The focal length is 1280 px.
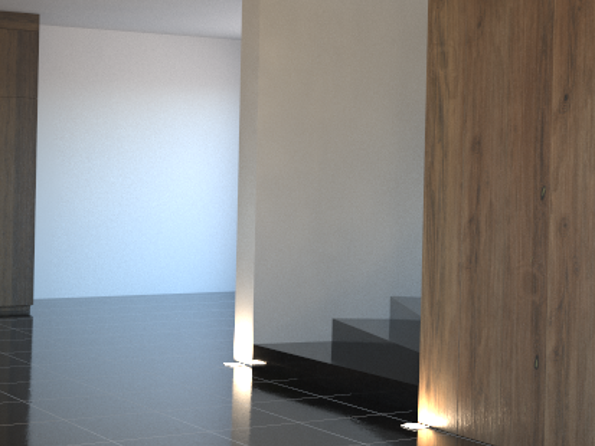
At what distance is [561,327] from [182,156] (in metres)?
7.53

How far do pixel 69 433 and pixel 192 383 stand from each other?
1668 millimetres

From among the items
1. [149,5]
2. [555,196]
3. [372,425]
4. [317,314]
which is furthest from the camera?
[149,5]

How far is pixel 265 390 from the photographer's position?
790 centimetres

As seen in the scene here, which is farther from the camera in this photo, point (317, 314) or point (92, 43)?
point (92, 43)

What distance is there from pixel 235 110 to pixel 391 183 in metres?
4.80

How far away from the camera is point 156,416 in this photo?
698 centimetres

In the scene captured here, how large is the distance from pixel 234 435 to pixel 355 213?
111 inches

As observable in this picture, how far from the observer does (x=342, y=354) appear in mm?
8460

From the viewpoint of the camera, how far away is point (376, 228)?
909cm

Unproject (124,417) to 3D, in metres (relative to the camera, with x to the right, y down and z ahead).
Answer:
(-0.94, 1.06, 6.91)

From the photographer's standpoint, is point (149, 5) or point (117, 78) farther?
point (117, 78)

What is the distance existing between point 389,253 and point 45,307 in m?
4.02

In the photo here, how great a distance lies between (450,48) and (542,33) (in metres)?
0.65

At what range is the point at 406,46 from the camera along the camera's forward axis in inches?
356

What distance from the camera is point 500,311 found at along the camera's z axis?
6560mm

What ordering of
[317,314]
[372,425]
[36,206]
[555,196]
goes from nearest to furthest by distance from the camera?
[555,196], [372,425], [317,314], [36,206]

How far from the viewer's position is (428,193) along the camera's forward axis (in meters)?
6.99

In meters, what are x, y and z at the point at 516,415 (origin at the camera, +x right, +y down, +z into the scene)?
(1.07, 0.94, 6.48)

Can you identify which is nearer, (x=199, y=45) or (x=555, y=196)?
(x=555, y=196)

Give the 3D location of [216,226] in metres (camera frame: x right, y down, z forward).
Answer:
(-0.86, 0.04, 13.56)

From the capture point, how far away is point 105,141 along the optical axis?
12.7 m

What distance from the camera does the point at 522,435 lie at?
21.2 feet
